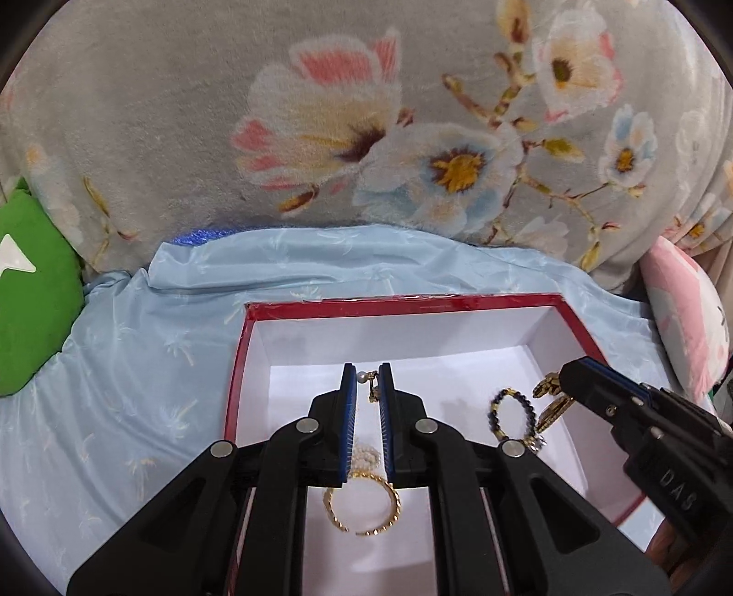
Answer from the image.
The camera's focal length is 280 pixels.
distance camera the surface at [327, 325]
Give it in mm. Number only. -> 244
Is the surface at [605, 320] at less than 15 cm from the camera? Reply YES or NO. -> NO
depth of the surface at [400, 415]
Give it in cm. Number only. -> 8.5
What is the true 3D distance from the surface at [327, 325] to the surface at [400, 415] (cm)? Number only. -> 16.5
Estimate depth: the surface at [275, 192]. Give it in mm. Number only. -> 308
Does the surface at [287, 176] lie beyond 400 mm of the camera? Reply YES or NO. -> NO
